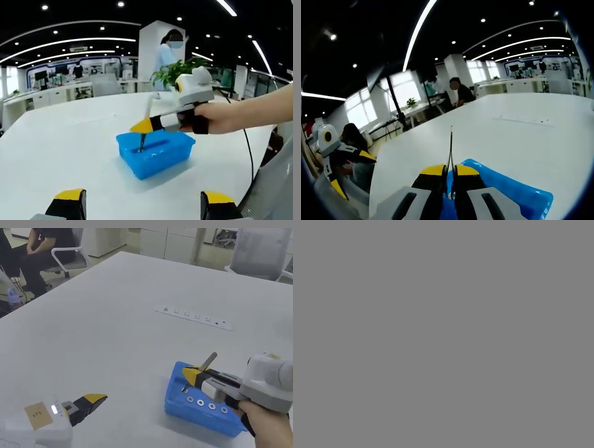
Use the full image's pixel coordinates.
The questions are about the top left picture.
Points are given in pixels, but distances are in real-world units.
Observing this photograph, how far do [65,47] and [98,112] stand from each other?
5.25 m

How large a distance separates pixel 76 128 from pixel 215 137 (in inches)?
21.54

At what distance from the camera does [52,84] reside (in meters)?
4.15

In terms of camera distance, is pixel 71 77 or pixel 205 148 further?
pixel 71 77

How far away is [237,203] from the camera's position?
0.495 feet

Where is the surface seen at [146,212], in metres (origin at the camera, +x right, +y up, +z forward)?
(0.000, -0.165, 0.159)

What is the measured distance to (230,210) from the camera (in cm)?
5.3

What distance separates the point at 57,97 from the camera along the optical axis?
6.921ft

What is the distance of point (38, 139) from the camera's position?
35.6cm

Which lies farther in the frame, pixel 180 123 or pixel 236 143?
pixel 236 143

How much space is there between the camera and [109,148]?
341 millimetres

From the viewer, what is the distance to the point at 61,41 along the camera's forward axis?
3.45 meters

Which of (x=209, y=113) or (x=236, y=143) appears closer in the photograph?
(x=209, y=113)

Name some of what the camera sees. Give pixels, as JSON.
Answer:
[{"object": "thin black cable", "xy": [249, 146]}]

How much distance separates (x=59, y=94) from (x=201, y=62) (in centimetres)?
250.2

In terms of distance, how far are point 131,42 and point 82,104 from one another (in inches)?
186.40

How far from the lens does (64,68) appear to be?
4284 millimetres

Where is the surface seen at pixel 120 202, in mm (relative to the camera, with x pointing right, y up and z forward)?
(-46, -158, 176)
